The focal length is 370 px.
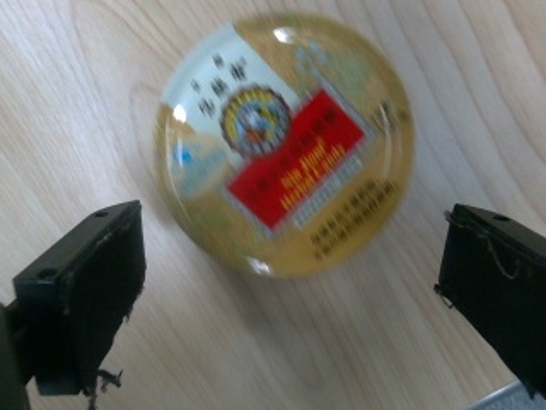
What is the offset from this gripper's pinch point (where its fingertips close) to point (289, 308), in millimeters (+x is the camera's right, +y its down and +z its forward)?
(2, 31, 22)

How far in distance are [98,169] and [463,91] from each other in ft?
0.398

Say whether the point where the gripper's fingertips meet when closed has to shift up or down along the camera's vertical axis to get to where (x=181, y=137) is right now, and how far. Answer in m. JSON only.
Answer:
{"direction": "up", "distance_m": 0.024}

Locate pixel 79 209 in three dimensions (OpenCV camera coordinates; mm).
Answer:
(-63, 1, 118)

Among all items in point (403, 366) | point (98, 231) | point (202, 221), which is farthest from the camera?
point (403, 366)

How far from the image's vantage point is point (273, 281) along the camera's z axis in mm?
132

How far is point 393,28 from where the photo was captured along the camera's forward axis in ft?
0.383

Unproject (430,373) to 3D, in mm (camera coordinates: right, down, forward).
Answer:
(62, 66, 149)

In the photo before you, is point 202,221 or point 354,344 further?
point 354,344

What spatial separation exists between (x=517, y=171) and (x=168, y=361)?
0.466 feet

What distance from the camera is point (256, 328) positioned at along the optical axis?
135 millimetres

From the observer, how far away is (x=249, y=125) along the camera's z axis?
0.096 metres

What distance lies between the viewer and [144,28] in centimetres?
10.9

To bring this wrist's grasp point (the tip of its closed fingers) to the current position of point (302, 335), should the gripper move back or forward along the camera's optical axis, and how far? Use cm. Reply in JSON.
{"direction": "forward", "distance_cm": 2.5}

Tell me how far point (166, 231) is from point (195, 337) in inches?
1.62

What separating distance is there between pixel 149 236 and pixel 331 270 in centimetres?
6.5

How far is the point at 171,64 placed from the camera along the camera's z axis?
112mm

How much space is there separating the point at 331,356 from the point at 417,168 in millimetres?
76

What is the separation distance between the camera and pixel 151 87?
11.3cm

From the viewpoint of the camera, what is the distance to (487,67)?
123 mm

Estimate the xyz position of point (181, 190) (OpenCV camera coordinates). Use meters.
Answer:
(-0.025, -0.004, 0.099)

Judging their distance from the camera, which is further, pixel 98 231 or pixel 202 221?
pixel 202 221

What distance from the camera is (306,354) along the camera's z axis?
14.0 centimetres

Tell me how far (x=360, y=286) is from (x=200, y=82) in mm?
90

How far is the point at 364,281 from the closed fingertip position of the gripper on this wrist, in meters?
0.043

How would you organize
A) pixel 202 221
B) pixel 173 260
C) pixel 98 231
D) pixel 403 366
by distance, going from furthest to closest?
pixel 403 366, pixel 173 260, pixel 202 221, pixel 98 231

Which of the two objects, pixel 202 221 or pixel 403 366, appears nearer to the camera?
pixel 202 221
